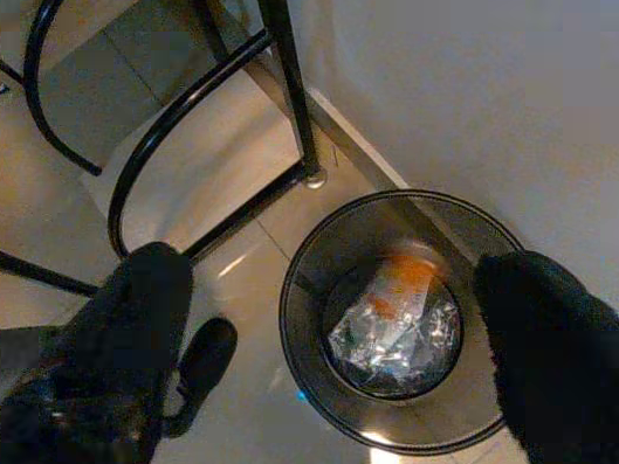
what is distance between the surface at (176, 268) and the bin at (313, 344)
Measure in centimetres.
51.5 cm.
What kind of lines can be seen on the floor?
The floor has thin, straight lines where its shiny tiles meet.
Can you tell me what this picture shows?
It's a view down into a dark round bin with a crinkly clear and orange wrapper inside, standing on a tiled floor by a wall and some black metal furniture legs.
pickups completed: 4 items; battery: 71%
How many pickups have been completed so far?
4 items have been picked up so far.
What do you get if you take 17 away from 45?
28
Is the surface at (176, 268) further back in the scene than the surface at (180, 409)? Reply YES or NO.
NO.
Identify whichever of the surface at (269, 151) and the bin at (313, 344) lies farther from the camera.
The surface at (269, 151).
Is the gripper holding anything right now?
No, the dark jaws are apart and don't appear to be gripping anything.
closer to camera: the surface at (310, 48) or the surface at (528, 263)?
The surface at (528, 263).
